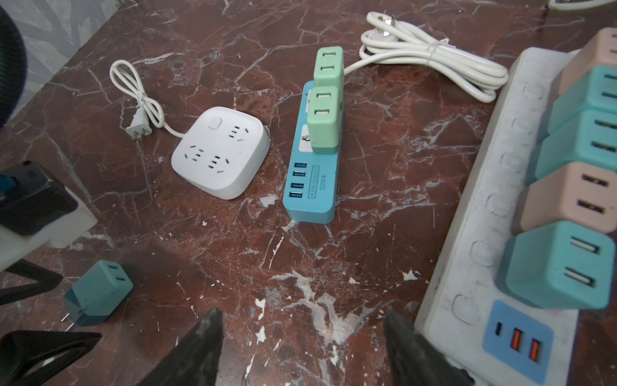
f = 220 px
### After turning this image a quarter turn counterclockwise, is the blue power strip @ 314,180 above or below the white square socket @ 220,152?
above

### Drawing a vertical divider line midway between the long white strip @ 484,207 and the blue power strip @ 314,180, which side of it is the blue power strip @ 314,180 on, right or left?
left

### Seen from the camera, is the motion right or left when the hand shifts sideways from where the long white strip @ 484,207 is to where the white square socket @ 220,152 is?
left

